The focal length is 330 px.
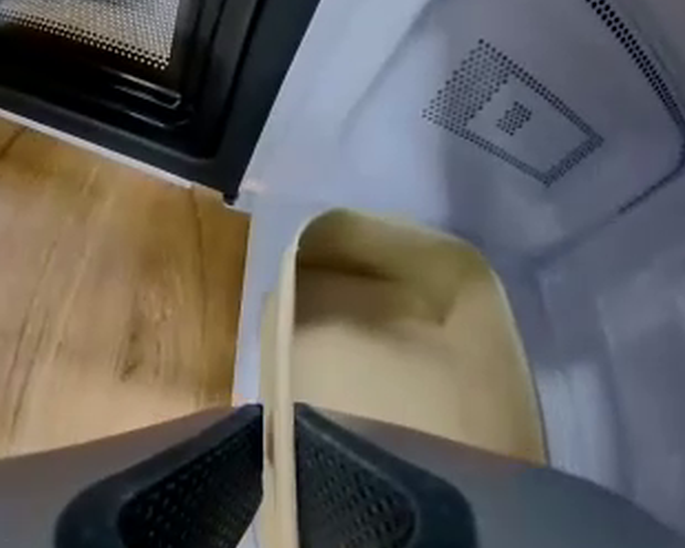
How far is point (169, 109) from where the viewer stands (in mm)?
152

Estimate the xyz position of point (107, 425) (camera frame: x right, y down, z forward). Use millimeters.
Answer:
(-110, 76, 129)

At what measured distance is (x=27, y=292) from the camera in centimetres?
13.0

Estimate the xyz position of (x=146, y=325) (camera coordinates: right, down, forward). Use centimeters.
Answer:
(-10.4, 3.0, 15.9)

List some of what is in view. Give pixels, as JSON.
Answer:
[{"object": "container", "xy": [423, 352]}]

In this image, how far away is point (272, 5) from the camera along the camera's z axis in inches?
4.25

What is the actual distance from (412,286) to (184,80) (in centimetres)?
16.1

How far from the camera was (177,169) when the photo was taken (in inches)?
6.89

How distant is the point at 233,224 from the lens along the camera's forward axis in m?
0.209

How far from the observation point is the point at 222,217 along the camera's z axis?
0.679ft

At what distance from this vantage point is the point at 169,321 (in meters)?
0.166

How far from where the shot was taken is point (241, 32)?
11.8cm

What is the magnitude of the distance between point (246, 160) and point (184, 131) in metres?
0.038

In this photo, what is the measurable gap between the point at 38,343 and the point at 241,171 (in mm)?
146

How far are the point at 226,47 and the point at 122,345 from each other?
0.157 meters
